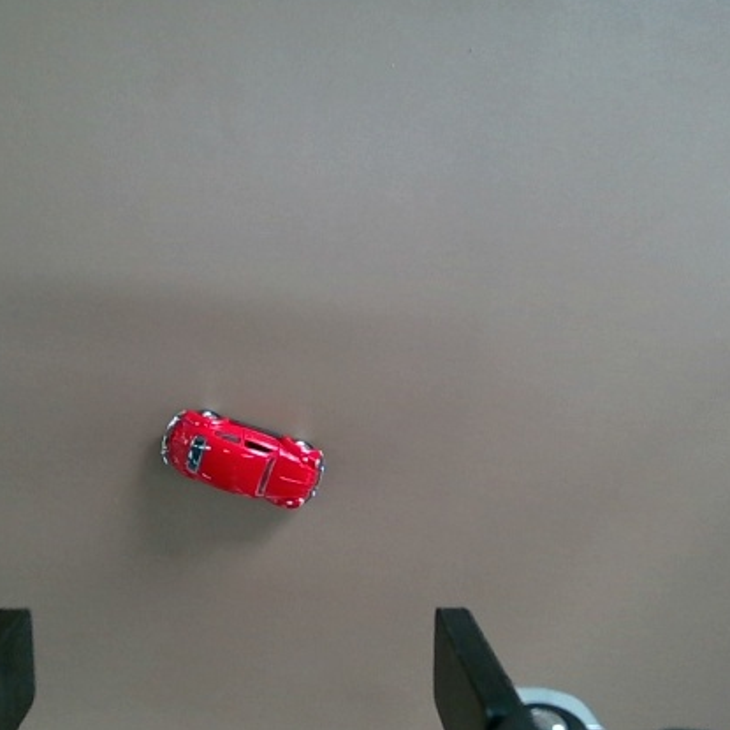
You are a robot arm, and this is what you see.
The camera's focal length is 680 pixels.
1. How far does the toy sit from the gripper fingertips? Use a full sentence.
The gap between the jaw tips and the toy is about 29.0 centimetres.
